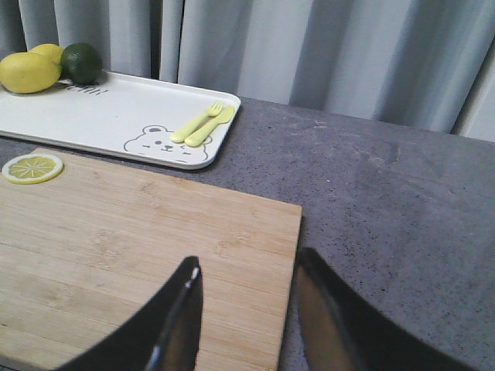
**Question:** The wooden cutting board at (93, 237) is to the right of the end effector, true? Write 1 for yes and 0 for no.
**Answer:** 0

**Question:** What's the remaining forward stroke to the wooden cutting board?
**Answer:** 8.2 in.

